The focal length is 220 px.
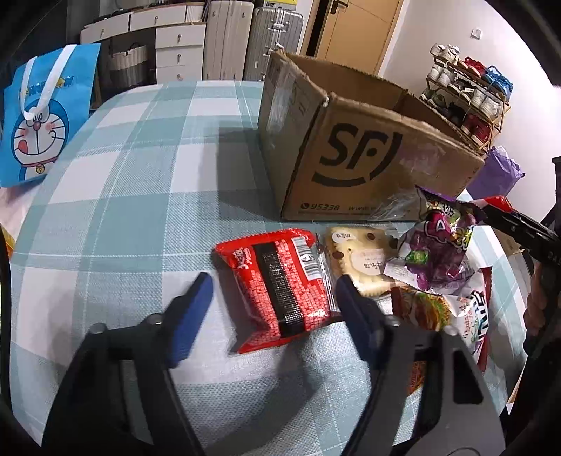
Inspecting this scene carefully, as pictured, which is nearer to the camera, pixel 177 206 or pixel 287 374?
pixel 287 374

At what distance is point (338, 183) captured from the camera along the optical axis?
170 millimetres

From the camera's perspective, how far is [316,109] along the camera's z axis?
12.1 cm

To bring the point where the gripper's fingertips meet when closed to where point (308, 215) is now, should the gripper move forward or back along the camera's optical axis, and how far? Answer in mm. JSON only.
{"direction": "forward", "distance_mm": 71}

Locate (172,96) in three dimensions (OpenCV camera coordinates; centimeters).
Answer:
(-21.4, -26.1, 36.4)

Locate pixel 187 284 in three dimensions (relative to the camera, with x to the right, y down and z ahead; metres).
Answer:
(-0.067, 0.050, 0.152)

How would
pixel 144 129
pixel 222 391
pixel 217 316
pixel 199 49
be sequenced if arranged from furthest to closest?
1. pixel 199 49
2. pixel 144 129
3. pixel 217 316
4. pixel 222 391

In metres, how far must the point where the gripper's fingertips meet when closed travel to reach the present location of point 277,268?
0.011

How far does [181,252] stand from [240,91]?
0.399 meters

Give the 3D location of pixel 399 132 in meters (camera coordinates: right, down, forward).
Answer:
(0.092, -0.064, 0.129)

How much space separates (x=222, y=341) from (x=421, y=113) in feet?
1.274

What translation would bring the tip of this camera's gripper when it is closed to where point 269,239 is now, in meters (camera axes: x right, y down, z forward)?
(-0.003, -0.021, 0.026)

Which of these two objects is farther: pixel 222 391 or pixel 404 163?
pixel 404 163

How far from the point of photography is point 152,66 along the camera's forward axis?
4.403 ft

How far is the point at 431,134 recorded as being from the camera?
0.130 meters

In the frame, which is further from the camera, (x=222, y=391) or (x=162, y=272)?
(x=162, y=272)

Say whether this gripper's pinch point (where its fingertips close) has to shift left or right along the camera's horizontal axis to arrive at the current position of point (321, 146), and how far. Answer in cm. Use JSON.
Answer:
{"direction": "right", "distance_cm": 3.2}

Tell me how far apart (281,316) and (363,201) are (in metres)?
0.132

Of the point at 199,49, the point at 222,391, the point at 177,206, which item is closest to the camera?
the point at 222,391

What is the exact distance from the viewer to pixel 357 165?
15.4 centimetres

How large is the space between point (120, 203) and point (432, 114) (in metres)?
0.426

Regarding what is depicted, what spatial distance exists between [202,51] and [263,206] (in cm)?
180.7

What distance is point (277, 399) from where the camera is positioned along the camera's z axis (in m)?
0.110

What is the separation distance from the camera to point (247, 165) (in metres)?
0.251

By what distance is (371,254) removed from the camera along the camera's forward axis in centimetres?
17.9

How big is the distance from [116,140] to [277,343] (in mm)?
338

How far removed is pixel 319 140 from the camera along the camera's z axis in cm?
13.3
